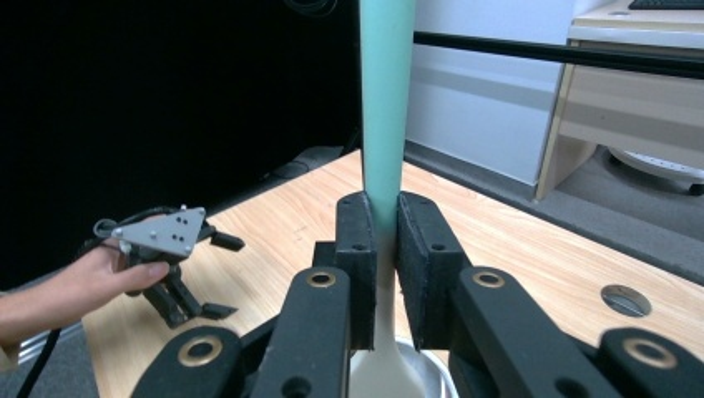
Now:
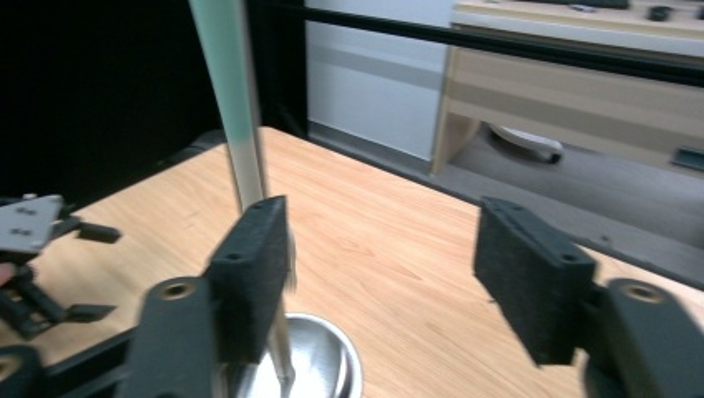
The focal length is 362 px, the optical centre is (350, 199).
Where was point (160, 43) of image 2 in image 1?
[277, 70]
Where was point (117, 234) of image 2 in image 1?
[241, 244]
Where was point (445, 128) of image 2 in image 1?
[554, 151]
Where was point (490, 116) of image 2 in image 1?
[611, 139]
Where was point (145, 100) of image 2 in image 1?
[261, 120]
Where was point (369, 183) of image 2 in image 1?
[473, 209]
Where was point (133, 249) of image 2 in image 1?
[251, 257]
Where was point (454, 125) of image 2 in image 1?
[564, 148]
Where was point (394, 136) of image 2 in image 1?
[495, 159]
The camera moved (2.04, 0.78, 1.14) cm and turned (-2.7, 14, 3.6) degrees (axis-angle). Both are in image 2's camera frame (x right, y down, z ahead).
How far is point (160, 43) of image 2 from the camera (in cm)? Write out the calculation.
In image 1: (277, 70)
Lens distortion: small
Corrected for the turn = (277, 70) rotated by (2.7, -14, -3.6) degrees = (166, 46)
Parallax in x = 166 - 160 = 6 px, too small to triangulate
Depth by eye ≈ 130.2 cm
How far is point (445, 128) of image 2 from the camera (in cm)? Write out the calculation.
In image 1: (554, 151)
Lens distortion: small
Corrected for the turn = (554, 151) rotated by (2.7, -14, -3.6) degrees = (447, 130)
Parallax in x = 447 - 445 = 2 px, too small to triangulate
Depth by eye ≈ 166.9 cm
